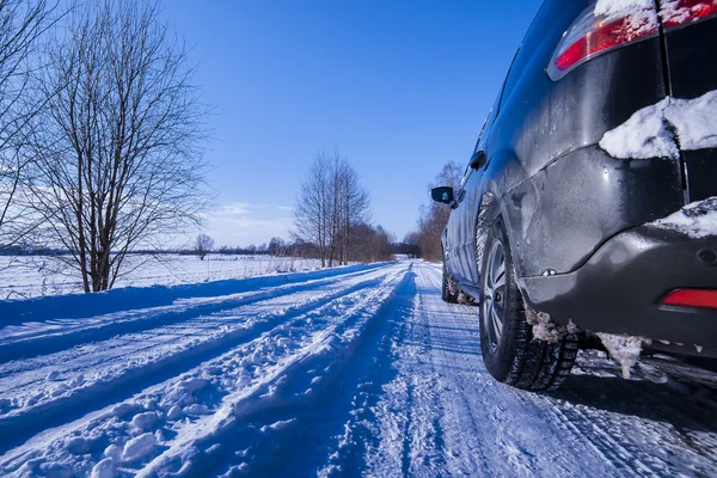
Operator: closest to cam between the alloy wheel rim at [494, 295] and the black tire at [514, 326]?
Robot: black tire
Operator: how long the alloy wheel rim at [494, 295] in real life
Answer in feet.
Robot: 1.6
Operator: I need the length of the black tire at [514, 326]. Answer in feet.
Robot: 2.0
